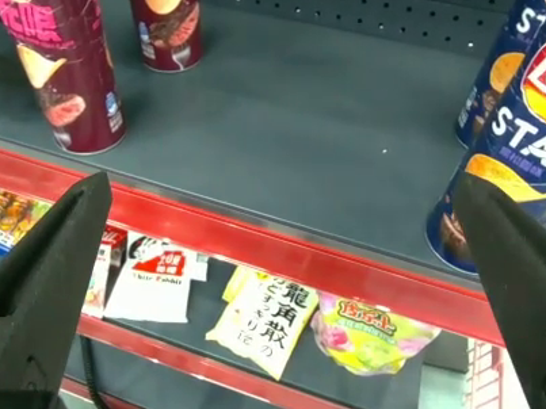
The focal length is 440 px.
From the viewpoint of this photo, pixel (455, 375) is 1219 mm away.
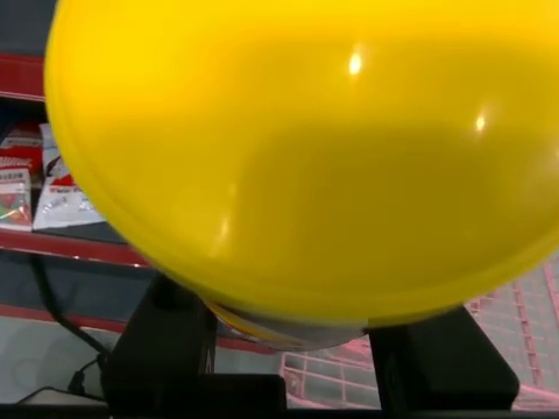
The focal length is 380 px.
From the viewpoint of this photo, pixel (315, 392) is 1020 mm away.
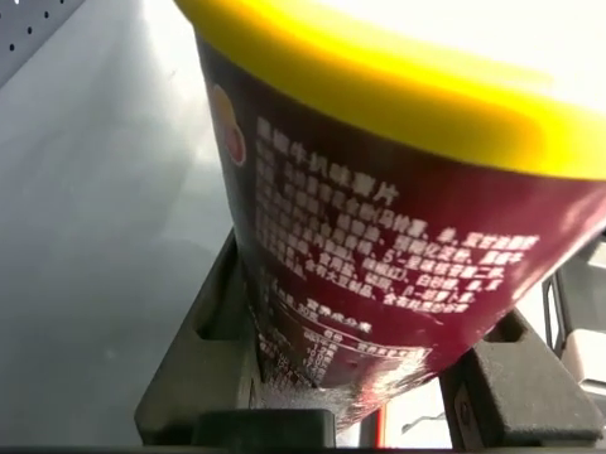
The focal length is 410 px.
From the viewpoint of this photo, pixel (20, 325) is 209 mm away.
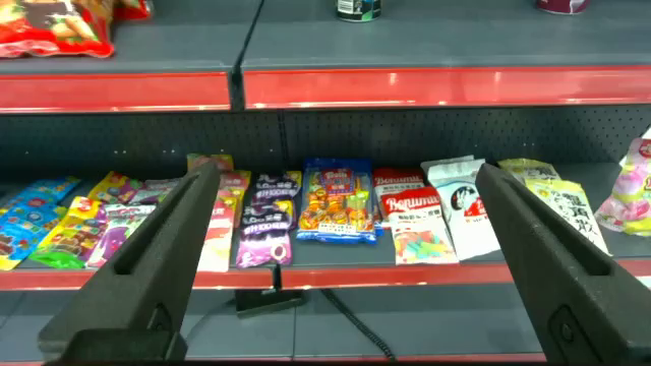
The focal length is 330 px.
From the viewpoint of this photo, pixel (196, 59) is 366 mm away.
